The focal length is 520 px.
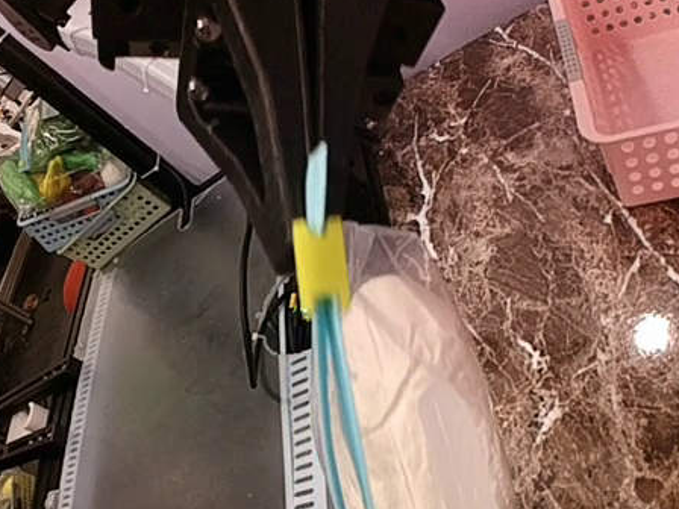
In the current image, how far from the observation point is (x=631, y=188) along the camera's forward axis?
324mm

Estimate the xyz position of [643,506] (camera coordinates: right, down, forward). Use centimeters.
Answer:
(17.7, 13.8, 23.8)

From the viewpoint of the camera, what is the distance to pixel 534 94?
0.462 m

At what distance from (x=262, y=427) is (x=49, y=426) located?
37.6 centimetres

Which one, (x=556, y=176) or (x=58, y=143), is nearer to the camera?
(x=556, y=176)

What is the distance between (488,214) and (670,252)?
15.5cm

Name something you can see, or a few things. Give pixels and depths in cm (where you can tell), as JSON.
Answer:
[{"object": "yellow slider", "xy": [320, 264], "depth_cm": 9.5}, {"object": "blue zipper track", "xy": [343, 494]}]

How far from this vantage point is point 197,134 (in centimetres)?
13.9

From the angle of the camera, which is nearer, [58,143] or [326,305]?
[326,305]

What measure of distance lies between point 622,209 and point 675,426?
0.532 feet

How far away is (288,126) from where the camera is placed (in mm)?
97

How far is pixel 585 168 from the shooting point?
1.266 feet

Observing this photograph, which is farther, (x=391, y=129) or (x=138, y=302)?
(x=138, y=302)

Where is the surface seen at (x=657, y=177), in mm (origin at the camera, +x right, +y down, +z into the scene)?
(217, -54, 308)

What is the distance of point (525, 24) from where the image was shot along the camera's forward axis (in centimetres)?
52.4

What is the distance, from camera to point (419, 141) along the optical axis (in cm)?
51.9

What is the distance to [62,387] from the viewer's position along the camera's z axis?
668mm

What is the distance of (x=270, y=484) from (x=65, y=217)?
53.4 cm
